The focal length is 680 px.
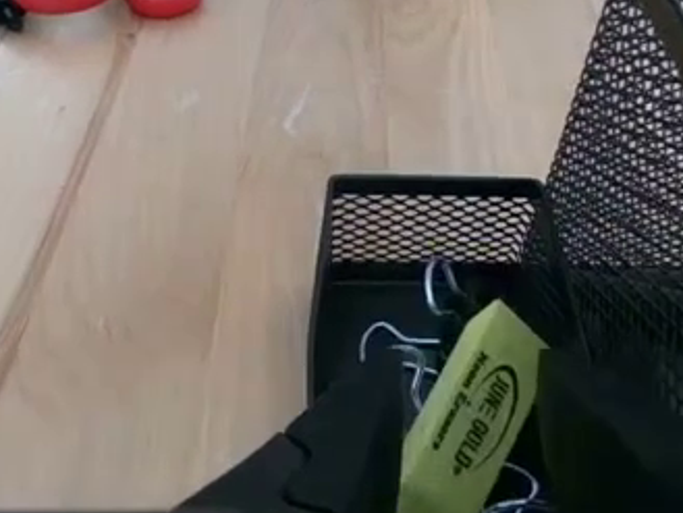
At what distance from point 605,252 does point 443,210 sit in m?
0.050

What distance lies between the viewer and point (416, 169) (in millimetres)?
215

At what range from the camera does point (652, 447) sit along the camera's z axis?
0.218ft

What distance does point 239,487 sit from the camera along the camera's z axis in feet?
0.210

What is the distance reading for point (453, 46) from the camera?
260 millimetres

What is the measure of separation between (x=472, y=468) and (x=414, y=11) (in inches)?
7.96

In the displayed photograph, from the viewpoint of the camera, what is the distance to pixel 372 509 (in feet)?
0.247

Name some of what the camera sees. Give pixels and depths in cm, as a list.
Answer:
- yellow-green eraser (466, 422): 13.5 cm

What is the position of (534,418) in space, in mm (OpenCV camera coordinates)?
(42, 35, 141)

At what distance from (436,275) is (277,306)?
4.3 centimetres

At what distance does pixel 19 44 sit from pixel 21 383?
14.0cm

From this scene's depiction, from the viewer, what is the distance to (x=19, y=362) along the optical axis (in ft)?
0.549

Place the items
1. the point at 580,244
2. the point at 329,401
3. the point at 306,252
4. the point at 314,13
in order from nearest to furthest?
the point at 329,401 < the point at 580,244 < the point at 306,252 < the point at 314,13

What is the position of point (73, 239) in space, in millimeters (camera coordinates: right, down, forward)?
(-73, -5, 192)

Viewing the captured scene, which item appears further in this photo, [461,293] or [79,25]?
[79,25]

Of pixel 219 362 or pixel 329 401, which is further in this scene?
pixel 219 362

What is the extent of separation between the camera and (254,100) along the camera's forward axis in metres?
0.234

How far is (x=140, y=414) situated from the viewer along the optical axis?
0.159 metres
